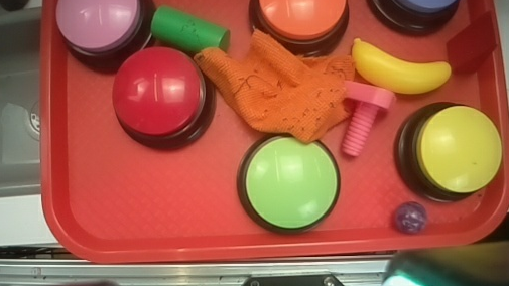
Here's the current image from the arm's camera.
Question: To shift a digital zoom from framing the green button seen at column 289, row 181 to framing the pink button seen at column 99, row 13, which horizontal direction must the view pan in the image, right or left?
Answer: left

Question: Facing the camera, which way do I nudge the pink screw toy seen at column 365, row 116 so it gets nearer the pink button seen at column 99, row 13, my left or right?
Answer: right

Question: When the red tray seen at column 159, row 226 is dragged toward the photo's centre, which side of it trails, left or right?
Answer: left

